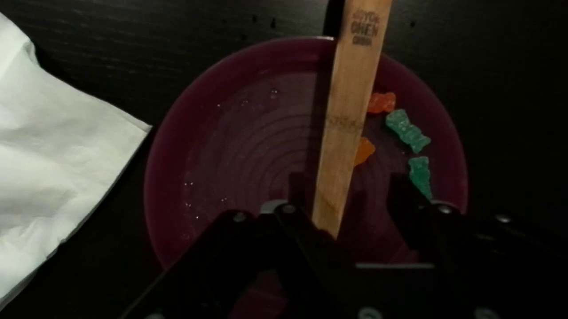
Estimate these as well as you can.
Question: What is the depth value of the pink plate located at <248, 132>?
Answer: Approximately 8 in.

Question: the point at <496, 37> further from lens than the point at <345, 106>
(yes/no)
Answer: yes

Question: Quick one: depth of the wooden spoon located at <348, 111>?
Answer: Maybe 6 in.

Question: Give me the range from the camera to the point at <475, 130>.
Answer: It's roughly 8 in from the lens.

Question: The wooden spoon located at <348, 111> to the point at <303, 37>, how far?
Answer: Best guess: 2 in.

